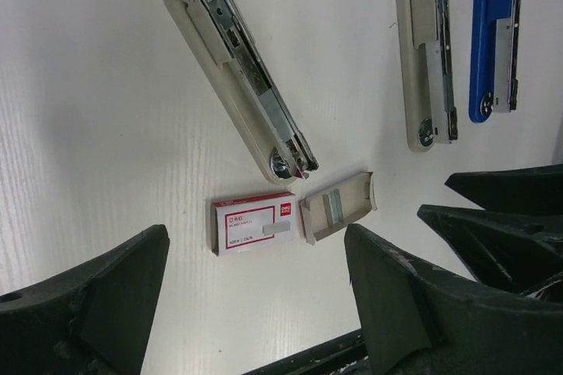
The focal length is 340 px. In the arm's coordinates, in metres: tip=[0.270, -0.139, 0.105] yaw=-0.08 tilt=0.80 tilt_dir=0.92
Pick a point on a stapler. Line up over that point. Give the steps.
Stapler: at (495, 31)
Spot straight below the gripper: (188, 187)
Gap right in the picture ≈ 0.322 m
Gap up in the picture ≈ 0.126 m
Picture right, in the arm's axes = (cos(yaw), sin(yaw)) = (cos(-0.08), sin(-0.08)) = (0.997, -0.080)
Picture up, in the arm's axes = (-sin(yaw), cos(yaw)) = (0.080, 0.997)
Move = gap right × picture right + gap up × picture up = 0.322 × (0.997, -0.080) + 0.126 × (0.080, 0.997) = (0.331, 0.100) m
Target = tip + move = (0.270, -0.139) + (0.331, 0.100) = (0.601, -0.039) m
Distance to move = √(0.331² + 0.100²) = 0.346 m
Lined up before the move (within 0.02 m)? 0.346 ≥ 0.02, so no
